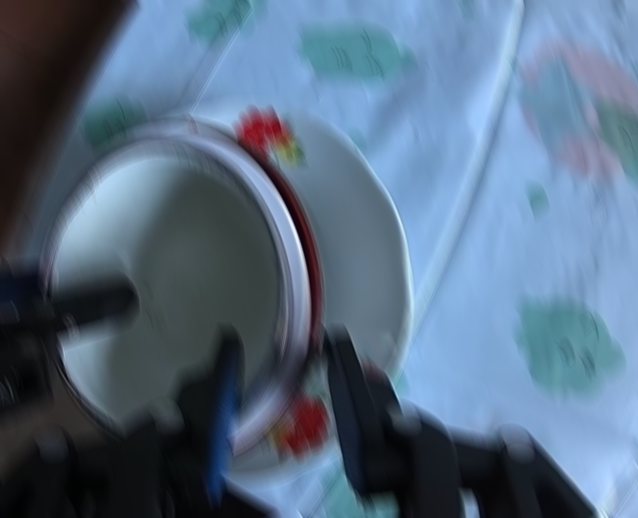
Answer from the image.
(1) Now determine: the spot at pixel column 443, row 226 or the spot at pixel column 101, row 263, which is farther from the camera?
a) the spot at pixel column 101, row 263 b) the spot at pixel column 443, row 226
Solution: b
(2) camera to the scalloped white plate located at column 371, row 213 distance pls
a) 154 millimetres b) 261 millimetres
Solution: a
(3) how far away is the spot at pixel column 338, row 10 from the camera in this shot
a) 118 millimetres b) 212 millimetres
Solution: b
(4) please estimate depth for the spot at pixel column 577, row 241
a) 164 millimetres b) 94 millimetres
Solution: a
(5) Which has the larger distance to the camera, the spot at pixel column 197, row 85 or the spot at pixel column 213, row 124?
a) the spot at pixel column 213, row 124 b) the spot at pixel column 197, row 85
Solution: b
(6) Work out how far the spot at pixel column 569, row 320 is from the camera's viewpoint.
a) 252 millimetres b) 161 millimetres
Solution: b
